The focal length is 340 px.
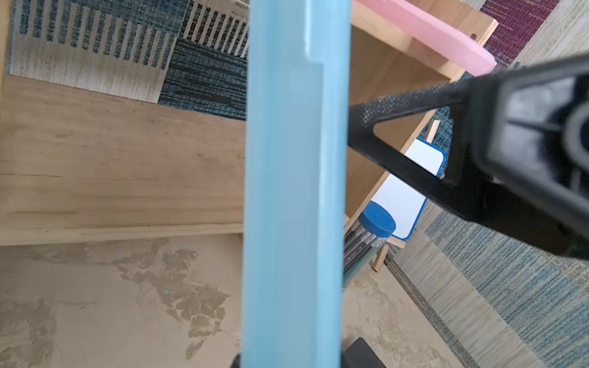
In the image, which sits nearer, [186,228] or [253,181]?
[253,181]

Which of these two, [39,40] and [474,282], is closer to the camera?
[39,40]

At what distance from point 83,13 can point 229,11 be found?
0.719ft

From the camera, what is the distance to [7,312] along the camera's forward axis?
0.385 meters

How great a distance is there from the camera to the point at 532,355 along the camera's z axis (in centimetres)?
68.8

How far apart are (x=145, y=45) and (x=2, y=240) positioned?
422 millimetres

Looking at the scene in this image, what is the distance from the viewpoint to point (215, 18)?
58.3 cm

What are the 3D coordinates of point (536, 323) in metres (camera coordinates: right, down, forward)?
(0.475, 0.255, 0.685)

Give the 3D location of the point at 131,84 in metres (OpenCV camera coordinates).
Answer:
(-0.281, -0.162, 0.590)

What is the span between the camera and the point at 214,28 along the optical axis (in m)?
0.595

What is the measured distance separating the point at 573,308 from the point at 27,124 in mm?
864

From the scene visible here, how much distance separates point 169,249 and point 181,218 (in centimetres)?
27.8

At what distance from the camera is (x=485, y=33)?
0.355m

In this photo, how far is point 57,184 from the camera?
26.9cm

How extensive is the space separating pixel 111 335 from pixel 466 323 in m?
0.717

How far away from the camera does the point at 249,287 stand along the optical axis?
0.214ft

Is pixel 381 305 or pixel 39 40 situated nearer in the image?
pixel 39 40

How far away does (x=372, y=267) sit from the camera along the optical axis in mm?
809

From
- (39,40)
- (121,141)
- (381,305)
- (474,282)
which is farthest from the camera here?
(474,282)

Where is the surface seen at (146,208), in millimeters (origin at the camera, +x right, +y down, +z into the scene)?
(-128, 19, 297)

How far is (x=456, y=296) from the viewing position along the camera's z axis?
2.620ft

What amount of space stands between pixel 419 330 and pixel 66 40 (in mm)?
792

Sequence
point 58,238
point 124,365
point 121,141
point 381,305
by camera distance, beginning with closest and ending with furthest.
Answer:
1. point 58,238
2. point 121,141
3. point 124,365
4. point 381,305
